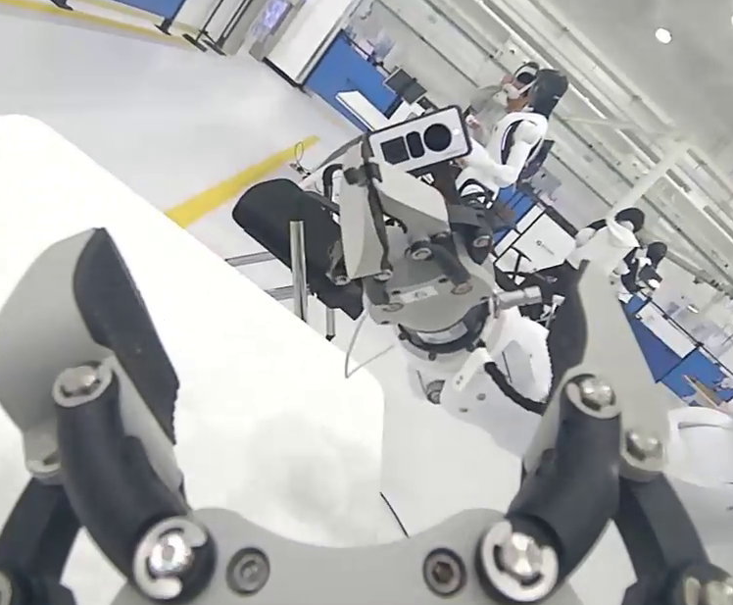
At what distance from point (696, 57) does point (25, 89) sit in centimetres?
561.8

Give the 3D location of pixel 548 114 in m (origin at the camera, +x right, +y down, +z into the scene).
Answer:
(1.035, -1.065, 2.579)

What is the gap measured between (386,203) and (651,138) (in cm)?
627.5

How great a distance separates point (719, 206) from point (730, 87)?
1.378m

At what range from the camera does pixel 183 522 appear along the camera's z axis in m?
0.065

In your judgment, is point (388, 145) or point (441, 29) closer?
point (388, 145)

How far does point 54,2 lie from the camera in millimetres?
2613

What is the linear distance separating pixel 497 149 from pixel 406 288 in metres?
2.543

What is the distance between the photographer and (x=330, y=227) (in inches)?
55.18

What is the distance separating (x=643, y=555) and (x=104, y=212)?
57.9cm

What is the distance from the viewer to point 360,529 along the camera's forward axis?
0.453 metres

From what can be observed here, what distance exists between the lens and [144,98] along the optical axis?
2610 mm

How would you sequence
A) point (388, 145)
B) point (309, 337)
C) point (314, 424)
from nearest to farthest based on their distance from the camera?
1. point (388, 145)
2. point (314, 424)
3. point (309, 337)

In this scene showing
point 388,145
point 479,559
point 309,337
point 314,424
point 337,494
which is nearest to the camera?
point 479,559

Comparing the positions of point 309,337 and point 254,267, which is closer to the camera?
point 309,337

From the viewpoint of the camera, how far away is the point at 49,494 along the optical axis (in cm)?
8.1

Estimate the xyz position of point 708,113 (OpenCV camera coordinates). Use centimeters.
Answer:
(371.3, -202.9, 486.4)

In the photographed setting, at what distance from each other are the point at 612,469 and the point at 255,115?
4.469 meters

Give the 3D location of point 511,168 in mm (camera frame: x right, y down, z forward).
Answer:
(755, -699, 2406)

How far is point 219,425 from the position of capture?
42.3 centimetres

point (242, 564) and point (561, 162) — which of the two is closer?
point (242, 564)

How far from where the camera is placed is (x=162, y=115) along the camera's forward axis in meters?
2.611

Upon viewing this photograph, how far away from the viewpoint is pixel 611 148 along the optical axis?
5.399m
